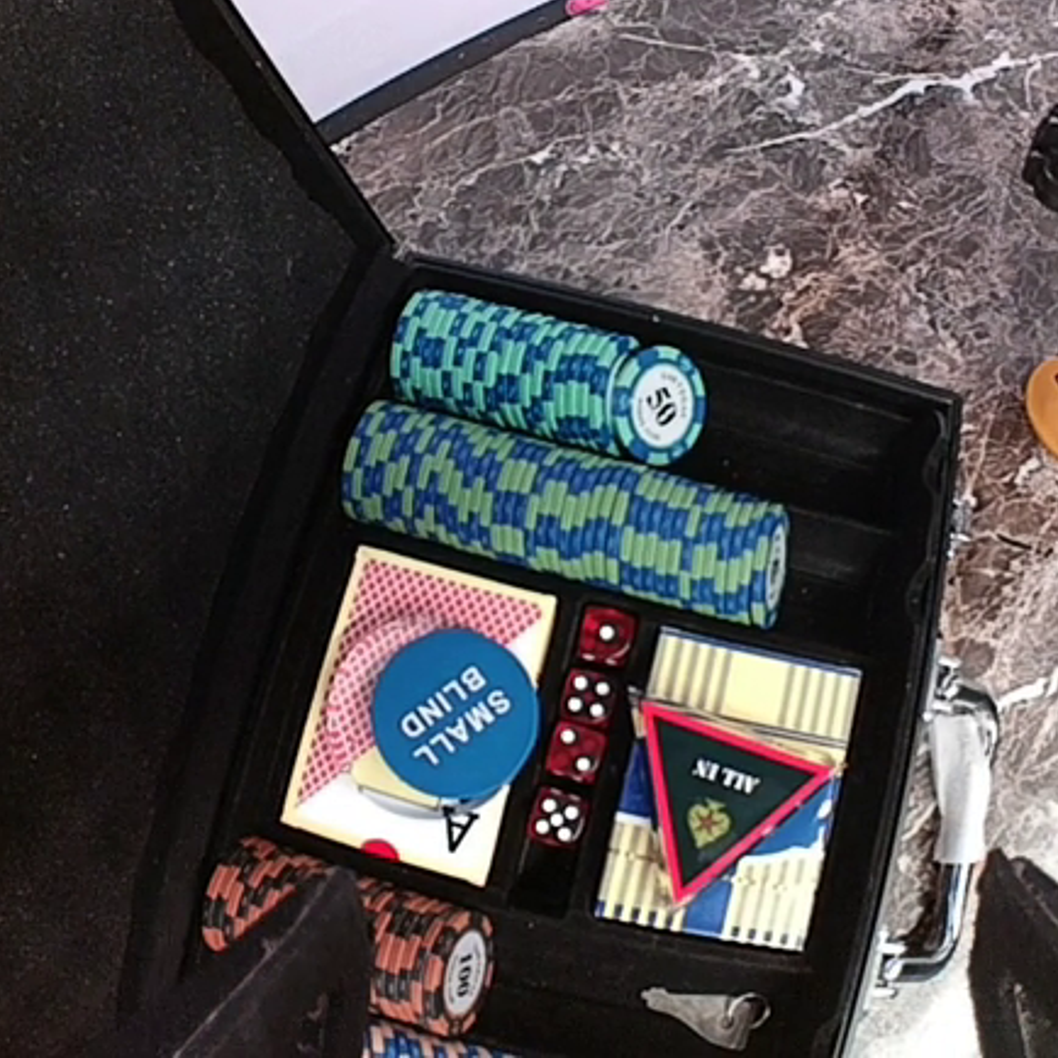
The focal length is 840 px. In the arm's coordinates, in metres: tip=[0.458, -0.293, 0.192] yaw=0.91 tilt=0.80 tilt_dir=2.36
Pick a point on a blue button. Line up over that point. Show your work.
Blue button: at (454, 710)
Spot straight below the gripper: (608, 844)
Offset right in the picture ≈ -0.044 m
Offset up in the picture ≈ 0.038 m
Picture right, in the arm's axes = (cos(yaw), sin(yaw)) = (cos(0.91), sin(0.91)) = (0.614, 0.790)
Picture up, in the arm's axes = (-sin(yaw), cos(yaw)) = (-0.790, 0.614)
Move = offset right · picture right + offset up · picture up = -0.044 · (0.614, 0.790) + 0.038 · (-0.790, 0.614) = (-0.057, -0.011) m
Target = tip + move = (0.458, -0.293) + (-0.057, -0.011) = (0.401, -0.304) m
Distance to move = √((-0.057)² + (-0.011)²) = 0.058 m
Lined up to begin with (within 0.02 m)? 0.058 ≥ 0.02, so no
